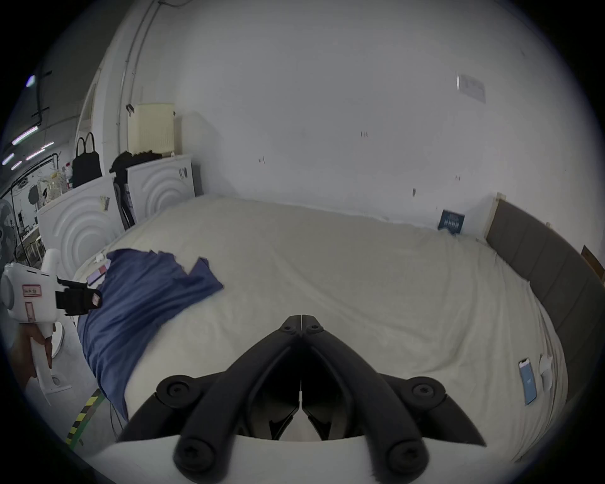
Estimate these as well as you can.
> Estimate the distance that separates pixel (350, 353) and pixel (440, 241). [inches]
34.8
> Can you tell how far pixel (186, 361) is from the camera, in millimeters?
237
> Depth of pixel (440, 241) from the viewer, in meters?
0.686
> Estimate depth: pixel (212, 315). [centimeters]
33.9
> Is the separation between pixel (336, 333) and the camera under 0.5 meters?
Yes
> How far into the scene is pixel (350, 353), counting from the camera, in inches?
2.7
